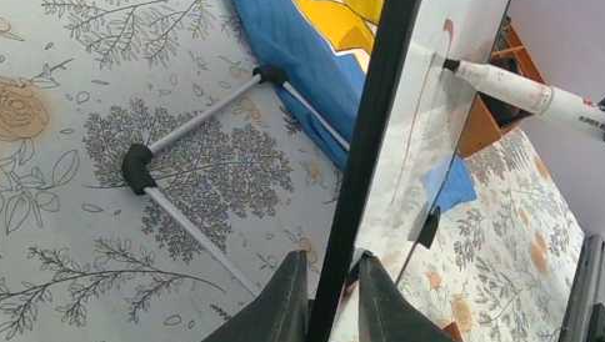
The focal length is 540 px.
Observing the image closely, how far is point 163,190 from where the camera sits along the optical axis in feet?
0.876

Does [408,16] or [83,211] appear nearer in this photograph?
[408,16]

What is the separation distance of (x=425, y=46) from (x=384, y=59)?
0.020 meters

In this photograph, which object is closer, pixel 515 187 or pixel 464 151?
pixel 464 151

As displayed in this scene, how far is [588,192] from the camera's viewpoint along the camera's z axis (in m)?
0.820

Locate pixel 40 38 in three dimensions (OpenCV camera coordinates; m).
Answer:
(-0.120, -0.061, 0.260)

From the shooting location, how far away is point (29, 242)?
0.211 metres

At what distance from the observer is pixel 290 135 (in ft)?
1.188

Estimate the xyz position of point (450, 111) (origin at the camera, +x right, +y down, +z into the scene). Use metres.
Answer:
(0.051, -0.020, 0.183)

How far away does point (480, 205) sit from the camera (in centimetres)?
53.9

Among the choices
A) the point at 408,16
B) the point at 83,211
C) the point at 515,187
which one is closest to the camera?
the point at 408,16

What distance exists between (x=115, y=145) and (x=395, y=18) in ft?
0.641

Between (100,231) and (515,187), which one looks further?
(515,187)

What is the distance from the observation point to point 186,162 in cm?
28.7

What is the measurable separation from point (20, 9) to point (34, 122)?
0.061 meters

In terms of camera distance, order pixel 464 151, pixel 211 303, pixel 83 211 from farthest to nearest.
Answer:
pixel 464 151, pixel 211 303, pixel 83 211

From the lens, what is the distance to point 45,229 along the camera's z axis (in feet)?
0.714

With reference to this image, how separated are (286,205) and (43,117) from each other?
5.53 inches

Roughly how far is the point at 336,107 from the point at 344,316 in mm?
274

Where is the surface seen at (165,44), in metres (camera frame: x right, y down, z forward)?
(-0.077, -0.072, 0.317)

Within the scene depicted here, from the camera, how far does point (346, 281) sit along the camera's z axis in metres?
0.120

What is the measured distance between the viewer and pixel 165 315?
0.236 m

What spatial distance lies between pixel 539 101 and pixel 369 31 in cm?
37.9
